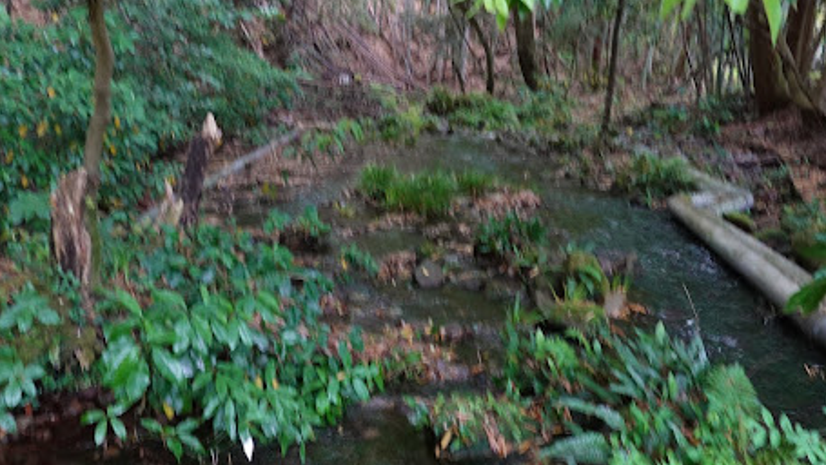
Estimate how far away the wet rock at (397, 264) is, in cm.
558.6
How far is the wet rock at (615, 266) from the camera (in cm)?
588.1
